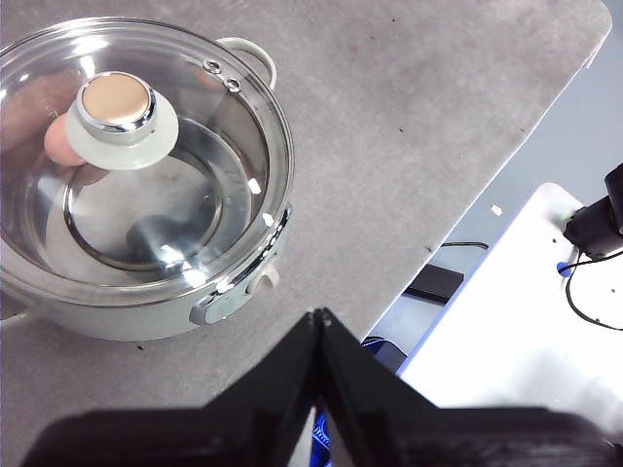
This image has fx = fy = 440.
### If I'm looking through this camera, how far away is the knob at pixel (120, 117)?
A) 54.5 cm
B) 27.2 cm
C) 109.0 cm
B) 27.2 cm

### Less than 60 cm between the lens and the pot at pixel (128, 315)?
A) No
B) Yes
B) Yes

### Depth estimate for the lid at pixel (205, 146), please.
A) 27.0 cm
B) 109.8 cm
C) 43.1 cm
D) 68.8 cm
C) 43.1 cm

